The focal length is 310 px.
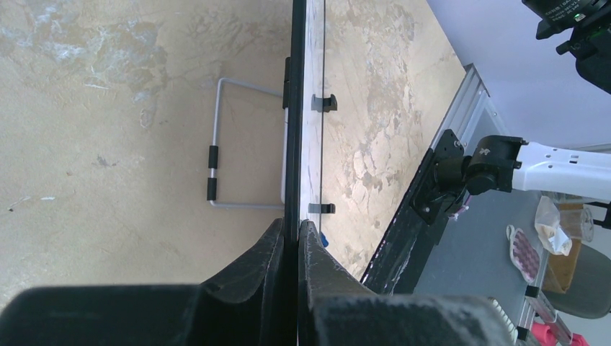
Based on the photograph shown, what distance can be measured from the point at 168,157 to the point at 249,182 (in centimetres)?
9.8

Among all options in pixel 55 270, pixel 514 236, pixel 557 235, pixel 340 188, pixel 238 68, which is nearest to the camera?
pixel 55 270

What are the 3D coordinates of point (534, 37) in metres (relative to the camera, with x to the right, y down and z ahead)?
(0.440, -0.272, 0.601)

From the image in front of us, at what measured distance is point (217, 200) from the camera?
362 millimetres

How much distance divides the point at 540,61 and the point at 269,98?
586 mm

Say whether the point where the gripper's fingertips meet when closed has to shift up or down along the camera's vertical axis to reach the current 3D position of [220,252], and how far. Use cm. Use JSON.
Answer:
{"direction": "down", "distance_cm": 6.5}

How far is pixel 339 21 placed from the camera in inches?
19.28

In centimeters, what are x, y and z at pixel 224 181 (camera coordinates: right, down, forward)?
(-10.3, 0.7, 36.9)

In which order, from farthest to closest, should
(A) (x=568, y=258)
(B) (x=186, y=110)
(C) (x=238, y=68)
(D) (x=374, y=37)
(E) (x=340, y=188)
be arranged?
(A) (x=568, y=258) → (D) (x=374, y=37) → (E) (x=340, y=188) → (C) (x=238, y=68) → (B) (x=186, y=110)

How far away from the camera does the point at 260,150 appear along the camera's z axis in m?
0.40

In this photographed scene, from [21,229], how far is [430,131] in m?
0.62

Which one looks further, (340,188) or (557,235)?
(557,235)

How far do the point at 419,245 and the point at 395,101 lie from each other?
26.4 cm

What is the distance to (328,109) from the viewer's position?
1.495 feet

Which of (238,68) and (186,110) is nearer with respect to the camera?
(186,110)

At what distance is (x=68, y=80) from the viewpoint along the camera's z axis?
0.29m

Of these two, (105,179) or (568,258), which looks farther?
(568,258)

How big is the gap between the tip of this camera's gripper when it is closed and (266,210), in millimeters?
255

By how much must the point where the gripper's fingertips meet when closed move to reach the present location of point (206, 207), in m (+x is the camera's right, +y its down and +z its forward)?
(-0.111, 0.013, 0.206)

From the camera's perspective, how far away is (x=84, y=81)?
29.5 centimetres

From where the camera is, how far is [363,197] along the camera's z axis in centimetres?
49.9

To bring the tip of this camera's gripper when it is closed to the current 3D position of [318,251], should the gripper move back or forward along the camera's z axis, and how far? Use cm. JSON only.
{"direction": "back", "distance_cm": 4.7}

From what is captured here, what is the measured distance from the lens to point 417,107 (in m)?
0.60

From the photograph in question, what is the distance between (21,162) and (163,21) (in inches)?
7.74

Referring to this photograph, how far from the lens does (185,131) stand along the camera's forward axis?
1.136 feet

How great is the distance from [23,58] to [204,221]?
0.22 m

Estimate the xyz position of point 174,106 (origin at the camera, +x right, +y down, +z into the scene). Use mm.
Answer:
(-151, -77, 341)
